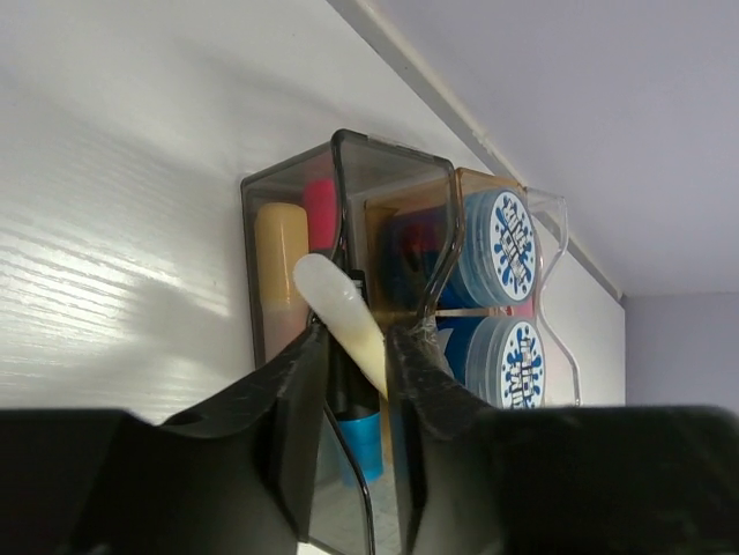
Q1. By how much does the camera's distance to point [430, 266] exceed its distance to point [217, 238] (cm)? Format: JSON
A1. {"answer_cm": 3.9}

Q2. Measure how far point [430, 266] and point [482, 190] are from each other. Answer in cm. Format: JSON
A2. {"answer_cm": 4.8}

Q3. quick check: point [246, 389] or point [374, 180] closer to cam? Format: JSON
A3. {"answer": "point [246, 389]"}

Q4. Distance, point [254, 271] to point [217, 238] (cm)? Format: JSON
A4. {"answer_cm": 2.0}

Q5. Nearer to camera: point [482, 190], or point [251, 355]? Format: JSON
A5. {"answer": "point [251, 355]"}

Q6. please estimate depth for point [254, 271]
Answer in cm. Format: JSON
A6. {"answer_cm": 19.5}

